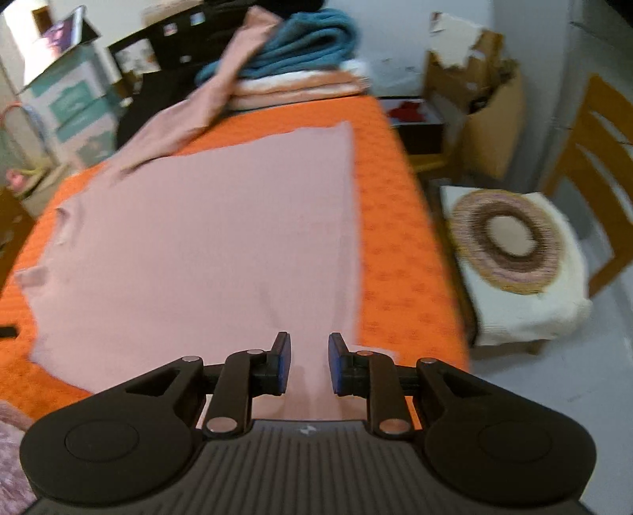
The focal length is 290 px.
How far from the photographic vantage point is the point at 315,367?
0.666 ft

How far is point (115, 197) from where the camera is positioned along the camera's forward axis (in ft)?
1.346

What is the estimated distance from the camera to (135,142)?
1.566 feet

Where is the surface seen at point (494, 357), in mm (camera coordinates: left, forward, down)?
(-647, 854, 309)

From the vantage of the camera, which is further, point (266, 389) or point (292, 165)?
point (292, 165)

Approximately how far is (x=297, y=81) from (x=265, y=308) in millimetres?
425

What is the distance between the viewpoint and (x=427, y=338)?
211 millimetres

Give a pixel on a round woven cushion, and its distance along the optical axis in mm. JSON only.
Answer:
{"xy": [510, 242], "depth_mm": 617}

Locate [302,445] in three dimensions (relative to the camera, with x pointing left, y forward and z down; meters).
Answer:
(0.002, 0.052, 0.035)

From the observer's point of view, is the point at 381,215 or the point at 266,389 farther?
the point at 381,215

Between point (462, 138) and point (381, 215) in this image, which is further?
point (462, 138)

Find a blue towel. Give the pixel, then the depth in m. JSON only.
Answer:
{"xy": [293, 52], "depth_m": 0.424}

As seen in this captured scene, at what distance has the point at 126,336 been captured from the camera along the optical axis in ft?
0.813

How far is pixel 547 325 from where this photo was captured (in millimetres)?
527

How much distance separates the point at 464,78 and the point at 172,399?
1.088m

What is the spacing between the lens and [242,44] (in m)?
0.412

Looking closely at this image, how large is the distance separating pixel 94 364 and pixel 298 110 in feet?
1.618

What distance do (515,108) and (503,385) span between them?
90.6 centimetres

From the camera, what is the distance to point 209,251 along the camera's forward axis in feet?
0.969
